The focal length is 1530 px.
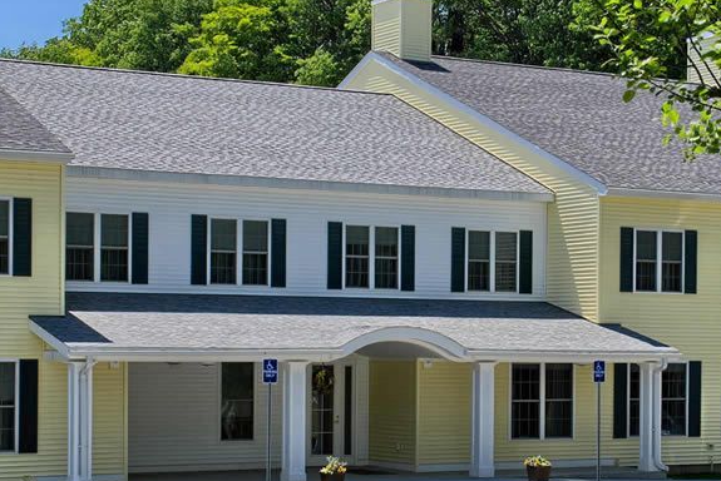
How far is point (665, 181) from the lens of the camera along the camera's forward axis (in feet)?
112

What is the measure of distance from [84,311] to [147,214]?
2.76 metres

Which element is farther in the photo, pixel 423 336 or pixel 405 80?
pixel 405 80

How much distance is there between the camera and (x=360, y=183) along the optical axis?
32064 mm

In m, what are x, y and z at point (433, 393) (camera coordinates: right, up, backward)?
(1.53, -3.23, -32.20)

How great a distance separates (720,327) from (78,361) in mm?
15419

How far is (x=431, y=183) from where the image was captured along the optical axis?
33129 mm

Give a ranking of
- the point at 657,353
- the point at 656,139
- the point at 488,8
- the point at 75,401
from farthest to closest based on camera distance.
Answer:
the point at 488,8 → the point at 656,139 → the point at 657,353 → the point at 75,401

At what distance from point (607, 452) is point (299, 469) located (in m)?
8.15

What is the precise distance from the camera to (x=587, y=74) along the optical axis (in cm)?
4331

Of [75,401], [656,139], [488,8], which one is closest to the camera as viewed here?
[75,401]

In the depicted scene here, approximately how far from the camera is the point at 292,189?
31.5 metres

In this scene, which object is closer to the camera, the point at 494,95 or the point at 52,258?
the point at 52,258

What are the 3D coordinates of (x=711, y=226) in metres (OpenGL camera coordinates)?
(7.94, 0.33, -34.43)

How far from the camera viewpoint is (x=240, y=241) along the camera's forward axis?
3129 cm

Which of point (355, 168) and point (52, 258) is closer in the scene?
point (52, 258)

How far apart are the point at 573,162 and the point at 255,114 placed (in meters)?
7.50

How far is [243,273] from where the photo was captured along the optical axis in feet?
103

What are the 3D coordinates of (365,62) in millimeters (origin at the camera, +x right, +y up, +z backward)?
(138, 4846, -41649)

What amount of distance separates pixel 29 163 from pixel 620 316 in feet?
43.7

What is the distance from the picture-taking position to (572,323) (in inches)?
1289

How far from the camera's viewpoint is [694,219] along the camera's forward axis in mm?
34171

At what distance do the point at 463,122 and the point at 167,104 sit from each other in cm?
730
